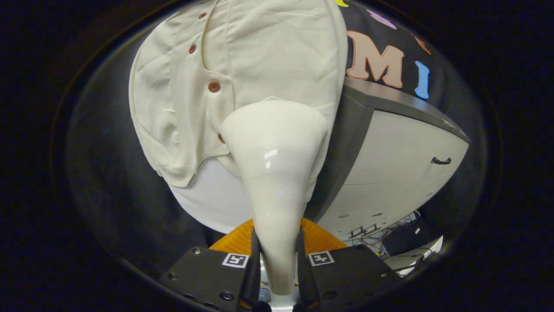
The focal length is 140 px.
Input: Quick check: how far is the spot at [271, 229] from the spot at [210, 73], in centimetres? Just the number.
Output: 18.3
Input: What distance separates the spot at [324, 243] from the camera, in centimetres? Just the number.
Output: 8.2
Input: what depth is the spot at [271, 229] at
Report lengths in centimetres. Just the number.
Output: 9.5
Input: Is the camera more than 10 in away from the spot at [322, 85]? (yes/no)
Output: no
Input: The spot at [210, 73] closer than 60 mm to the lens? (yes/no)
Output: no
